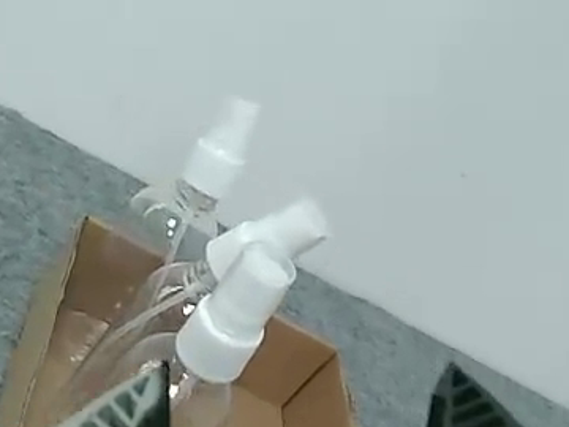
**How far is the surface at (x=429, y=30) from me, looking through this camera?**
Approx. 53 cm.

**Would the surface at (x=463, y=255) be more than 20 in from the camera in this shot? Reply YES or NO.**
YES.

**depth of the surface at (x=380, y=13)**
Approx. 52 cm.

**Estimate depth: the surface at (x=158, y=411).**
Approx. 12 cm.

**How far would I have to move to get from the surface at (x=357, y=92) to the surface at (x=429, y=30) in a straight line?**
Approx. 7 cm.

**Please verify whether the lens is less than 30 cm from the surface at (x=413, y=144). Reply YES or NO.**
NO.

